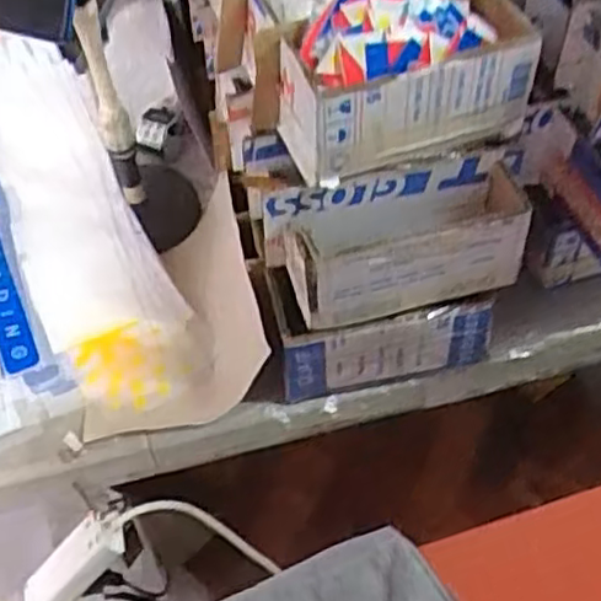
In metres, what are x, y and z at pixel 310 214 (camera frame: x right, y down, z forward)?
(0.007, -0.059, 0.573)

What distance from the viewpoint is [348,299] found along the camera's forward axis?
558mm

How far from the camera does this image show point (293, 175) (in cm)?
60.5

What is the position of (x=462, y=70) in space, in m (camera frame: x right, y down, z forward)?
(0.099, -0.140, 0.506)

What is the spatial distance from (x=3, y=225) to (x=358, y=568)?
50.7 centimetres

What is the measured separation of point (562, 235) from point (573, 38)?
0.148 metres

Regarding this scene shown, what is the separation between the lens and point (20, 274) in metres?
0.745

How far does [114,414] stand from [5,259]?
8.44 inches

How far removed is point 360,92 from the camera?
1.620ft

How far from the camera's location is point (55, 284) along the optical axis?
0.723 m

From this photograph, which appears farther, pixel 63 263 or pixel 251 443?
pixel 63 263

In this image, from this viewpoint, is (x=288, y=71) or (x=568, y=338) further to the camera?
(x=568, y=338)

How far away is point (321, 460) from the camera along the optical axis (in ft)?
4.896

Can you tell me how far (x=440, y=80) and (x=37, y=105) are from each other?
1.365 ft

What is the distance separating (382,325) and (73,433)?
0.243 metres

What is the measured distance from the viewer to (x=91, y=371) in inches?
26.05

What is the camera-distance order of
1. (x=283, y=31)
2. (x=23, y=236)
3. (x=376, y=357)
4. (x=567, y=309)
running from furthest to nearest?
(x=23, y=236)
(x=567, y=309)
(x=376, y=357)
(x=283, y=31)

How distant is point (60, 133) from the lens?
2.618 feet

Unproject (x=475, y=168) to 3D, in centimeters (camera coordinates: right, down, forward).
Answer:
(12.0, -9.1, 57.3)

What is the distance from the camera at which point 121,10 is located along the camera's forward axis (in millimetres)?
729

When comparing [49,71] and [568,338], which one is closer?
[568,338]

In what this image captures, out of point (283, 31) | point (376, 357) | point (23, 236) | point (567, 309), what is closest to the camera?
point (283, 31)

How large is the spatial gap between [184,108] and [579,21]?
15.28 inches
